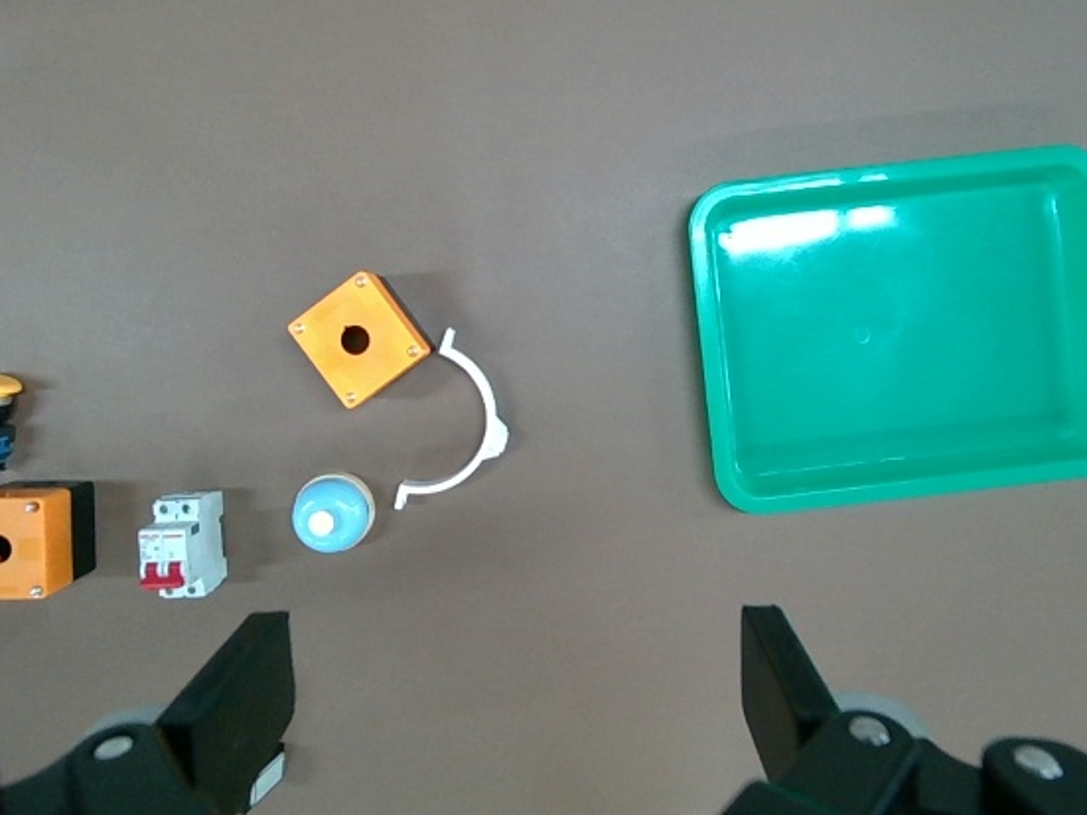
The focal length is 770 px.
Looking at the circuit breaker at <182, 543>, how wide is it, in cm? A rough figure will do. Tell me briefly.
Somewhere near 6 cm.

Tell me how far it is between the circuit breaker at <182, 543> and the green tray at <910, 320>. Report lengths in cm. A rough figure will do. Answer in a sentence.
They're about 60 cm apart.

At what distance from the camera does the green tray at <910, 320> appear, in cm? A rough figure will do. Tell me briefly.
Somewhere near 63 cm.

